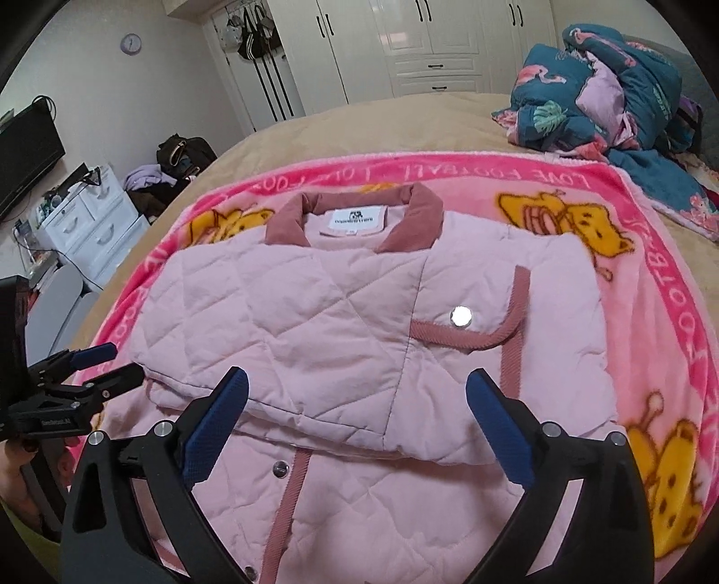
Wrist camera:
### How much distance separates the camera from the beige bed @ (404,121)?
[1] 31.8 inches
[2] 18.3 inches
[1]

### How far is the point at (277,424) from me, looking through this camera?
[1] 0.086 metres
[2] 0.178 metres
[2]

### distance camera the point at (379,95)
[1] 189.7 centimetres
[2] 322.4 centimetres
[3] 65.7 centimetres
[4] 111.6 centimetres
[1]

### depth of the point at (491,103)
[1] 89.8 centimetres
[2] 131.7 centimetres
[1]

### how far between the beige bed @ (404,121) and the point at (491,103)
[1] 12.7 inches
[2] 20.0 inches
[2]

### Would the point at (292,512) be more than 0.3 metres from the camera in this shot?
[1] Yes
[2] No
[2]

